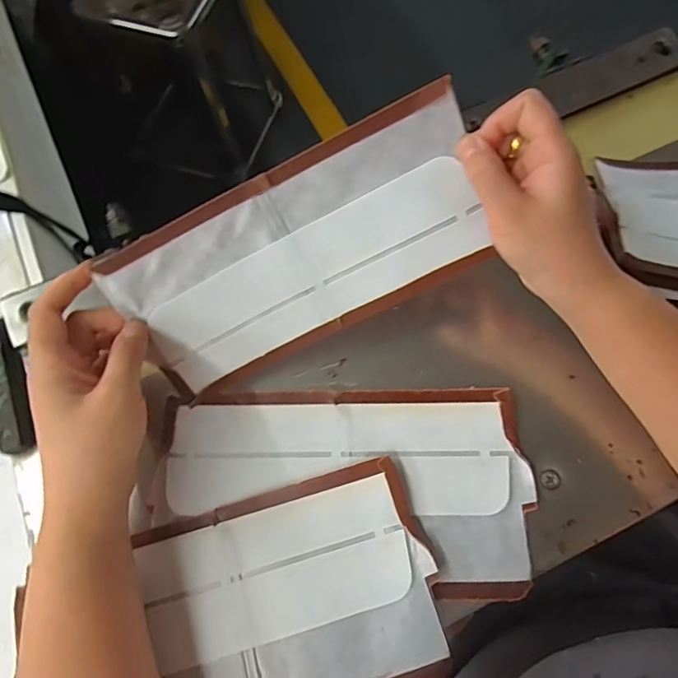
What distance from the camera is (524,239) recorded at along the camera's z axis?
27.6 centimetres

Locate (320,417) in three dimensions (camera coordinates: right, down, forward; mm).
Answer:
(-12, 53, 329)

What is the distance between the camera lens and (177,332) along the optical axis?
1.021 feet

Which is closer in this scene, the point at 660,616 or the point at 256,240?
the point at 256,240

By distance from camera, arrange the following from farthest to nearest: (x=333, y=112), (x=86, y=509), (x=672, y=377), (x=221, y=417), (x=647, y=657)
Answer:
(x=333, y=112), (x=221, y=417), (x=672, y=377), (x=86, y=509), (x=647, y=657)

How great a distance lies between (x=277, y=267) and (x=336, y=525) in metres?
0.165

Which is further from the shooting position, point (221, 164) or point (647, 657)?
point (221, 164)

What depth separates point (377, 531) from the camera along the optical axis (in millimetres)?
299

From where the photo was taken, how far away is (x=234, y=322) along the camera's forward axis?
0.319 meters

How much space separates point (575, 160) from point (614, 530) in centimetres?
22.1

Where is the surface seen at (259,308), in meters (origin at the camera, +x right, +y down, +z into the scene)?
(-0.052, -0.020, 0.318)

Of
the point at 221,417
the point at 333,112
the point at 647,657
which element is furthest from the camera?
the point at 333,112

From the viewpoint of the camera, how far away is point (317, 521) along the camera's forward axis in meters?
0.306

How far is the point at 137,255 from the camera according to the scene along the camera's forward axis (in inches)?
11.33

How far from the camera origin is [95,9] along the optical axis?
102.4 centimetres

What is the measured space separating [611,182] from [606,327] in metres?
0.130

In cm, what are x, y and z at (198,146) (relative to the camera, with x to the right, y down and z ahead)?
(-35.5, -48.8, 123.6)

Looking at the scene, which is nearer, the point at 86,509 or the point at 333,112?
the point at 86,509

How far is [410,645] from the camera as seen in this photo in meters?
0.279

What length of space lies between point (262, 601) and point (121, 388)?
0.495 ft

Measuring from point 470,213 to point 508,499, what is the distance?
17.9 cm

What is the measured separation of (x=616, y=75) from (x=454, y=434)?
0.327 m

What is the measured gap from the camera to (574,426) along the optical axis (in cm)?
35.3
